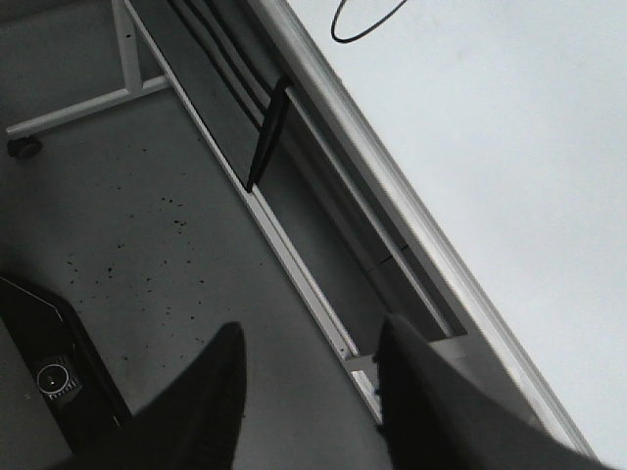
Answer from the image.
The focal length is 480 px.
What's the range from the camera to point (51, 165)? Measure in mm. It's 1104 mm away.
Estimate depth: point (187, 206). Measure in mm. 1150 mm, roughly.
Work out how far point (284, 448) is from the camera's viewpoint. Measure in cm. Somewhere near 103.0 cm.
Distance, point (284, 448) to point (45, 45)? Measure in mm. It's about 1107 mm.
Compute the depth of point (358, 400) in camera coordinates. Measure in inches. I'd estimate 43.6 in.
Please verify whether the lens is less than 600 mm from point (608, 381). Yes.
